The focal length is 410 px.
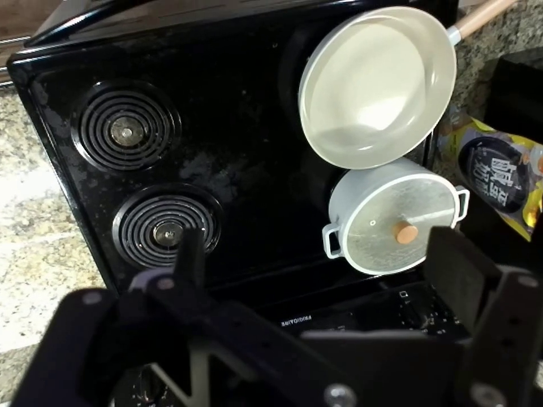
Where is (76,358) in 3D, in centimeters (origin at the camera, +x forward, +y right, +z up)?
(8.3, -4.0, -3.2)

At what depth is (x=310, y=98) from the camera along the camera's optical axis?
0.731 metres

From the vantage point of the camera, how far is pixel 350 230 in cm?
79.5

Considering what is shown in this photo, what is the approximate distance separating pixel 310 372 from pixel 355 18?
0.689 meters

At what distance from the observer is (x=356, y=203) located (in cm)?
76.0

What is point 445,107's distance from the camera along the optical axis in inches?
30.65

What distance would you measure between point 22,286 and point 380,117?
817mm

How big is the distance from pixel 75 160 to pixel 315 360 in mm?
726

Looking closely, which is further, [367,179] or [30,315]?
[30,315]

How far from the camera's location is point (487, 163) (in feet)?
2.720

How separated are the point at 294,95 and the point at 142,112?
10.76 inches

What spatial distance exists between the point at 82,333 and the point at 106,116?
2.166 ft

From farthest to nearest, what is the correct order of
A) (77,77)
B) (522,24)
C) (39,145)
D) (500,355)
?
(522,24)
(39,145)
(77,77)
(500,355)

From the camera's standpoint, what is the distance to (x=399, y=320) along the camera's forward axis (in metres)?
0.850

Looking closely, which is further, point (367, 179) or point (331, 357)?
point (367, 179)

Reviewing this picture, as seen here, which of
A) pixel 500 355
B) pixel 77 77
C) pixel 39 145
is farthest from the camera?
pixel 39 145

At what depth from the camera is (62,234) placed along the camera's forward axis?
816 mm

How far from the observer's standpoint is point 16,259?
2.674 ft

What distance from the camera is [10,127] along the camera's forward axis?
682 millimetres

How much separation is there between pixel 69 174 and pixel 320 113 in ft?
1.526

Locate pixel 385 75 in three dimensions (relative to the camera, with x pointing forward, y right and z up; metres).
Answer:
(0.767, 0.204, 0.231)

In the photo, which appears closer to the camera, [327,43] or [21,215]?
[327,43]

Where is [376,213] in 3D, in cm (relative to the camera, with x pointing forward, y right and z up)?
(79.9, 19.7, -2.0)
